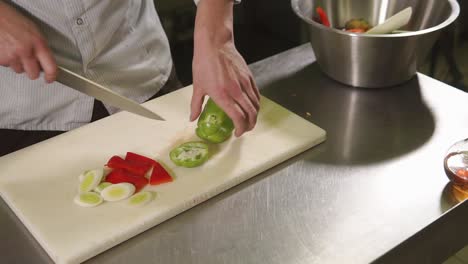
What's the range from the camera to the sliced green pepper @ (214, 124)?

150 cm

How far away does the green pepper ring sit from the point where this was shot?

146 cm

In this picture, how far from the camera is the surface at (345, 121)?

160 cm

From the camera, how far is the kitchen knife?

148 cm

How far does the camera sit from the surface at (227, 123)?

151 cm

What's the 3D distance the green pepper ring @ (193, 156) to the sliced green pepper @ (214, 124)?

7 cm

Find the distance between the surface at (424, 95) and the camera.

168 cm

How far is the surface at (237, 142) from where the picture was taken?

152 cm

